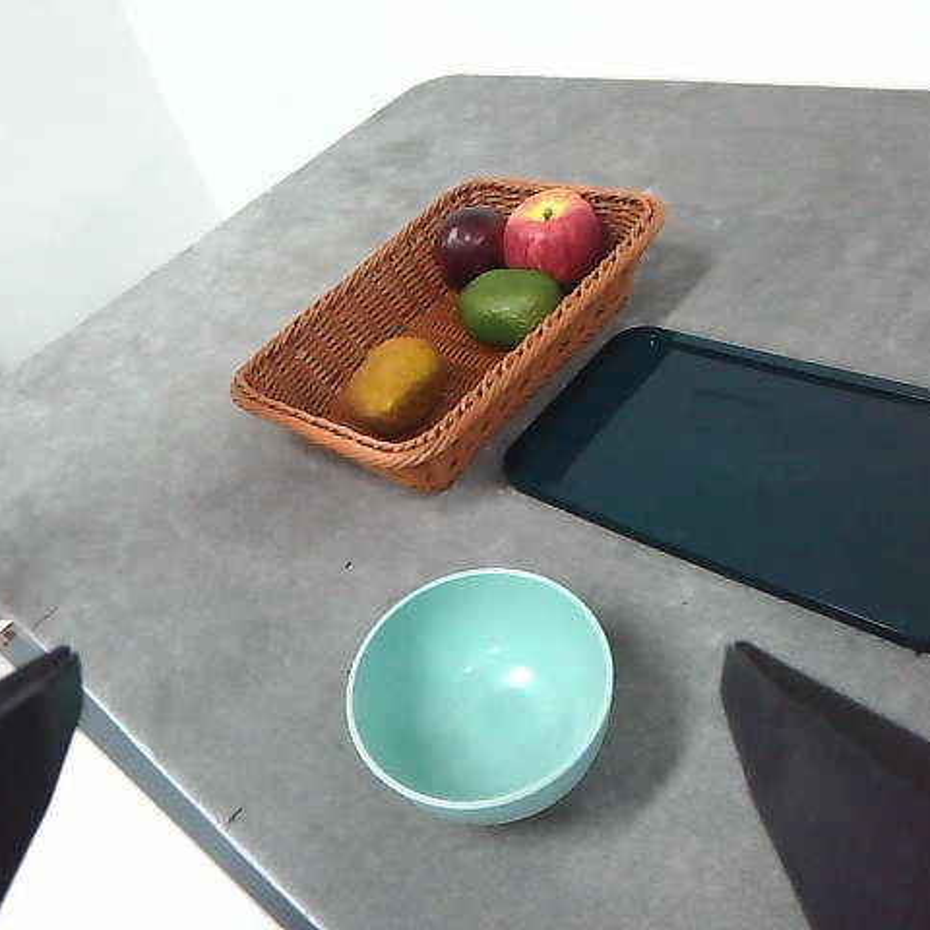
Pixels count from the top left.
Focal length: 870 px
Do we move right or left to line up with the dark teal flat plate near column 772, row 477? Reply in plain English.
Answer: Right for the dark teal flat plate near column 772, row 477.
What is the separation between the fingertips and the yellowish fruit near column 396, row 386, in inches? Tell me briefly.
Answer: Around 17.5 in, I'd say.
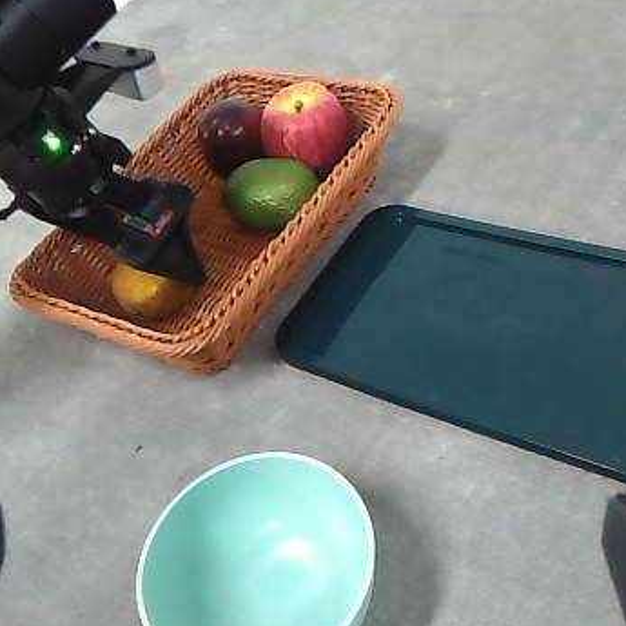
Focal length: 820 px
Do we move right or left to line up with the basket near column 236, row 302? Tell me briefly.
Answer: Left for the basket near column 236, row 302.
What is the separation between the fingertips and the dark green plate near column 516, row 338, in inches? Tell me briefly.
Answer: Around 16.3 in, I'd say.
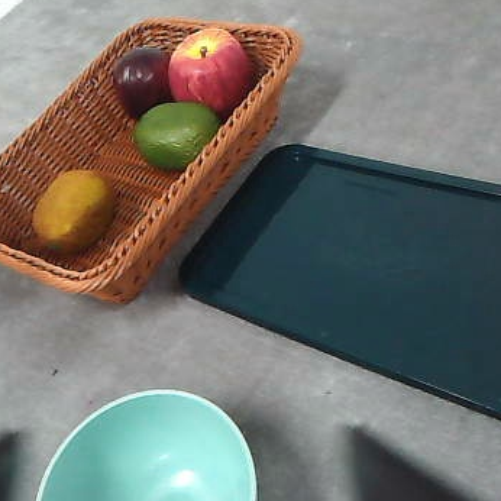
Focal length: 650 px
Do we move right or left to line up with the dark green tray near column 417, row 280? Tell me briefly.
Answer: Right for the dark green tray near column 417, row 280.
What is the separation between the fingertips and the green fruit near column 174, row 132, in inches? Tell me briefly.
Answer: Around 16.4 in, I'd say.
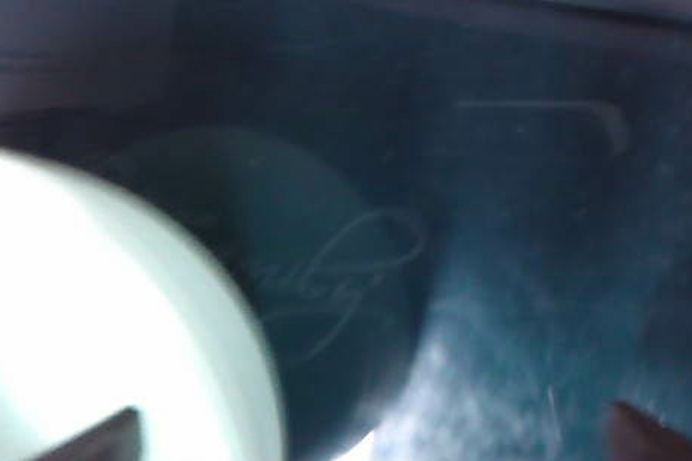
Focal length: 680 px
Do we move right or left to line up with the bowl near column 63, row 356? Tell me briefly.
Answer: Left for the bowl near column 63, row 356.
